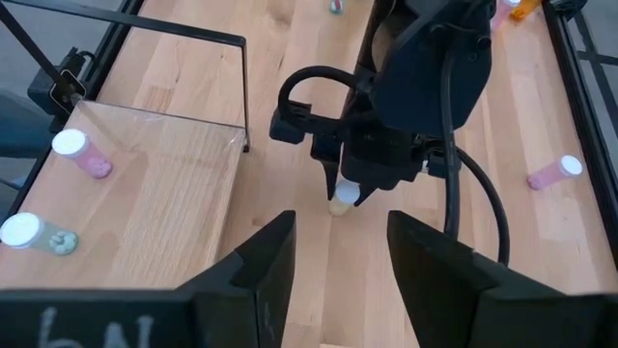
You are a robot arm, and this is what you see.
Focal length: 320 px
If the robot picked up the pink bottle at pixel 71,145 and carried it over to the small bottle at pixel 26,232, would it move up or down in the image?

Down

Based on the image, should the gripper go right or left to steer clear of the pink bottle at pixel 71,145?

Right

Move the small bottle at pixel 26,232, not the camera: which way, horizontally, gets it centred in the image?

Right

Is it true that advancing the gripper 10 centimetres would make its fingertips overshoot the pink bottle at pixel 71,145? Answer yes or no.

No

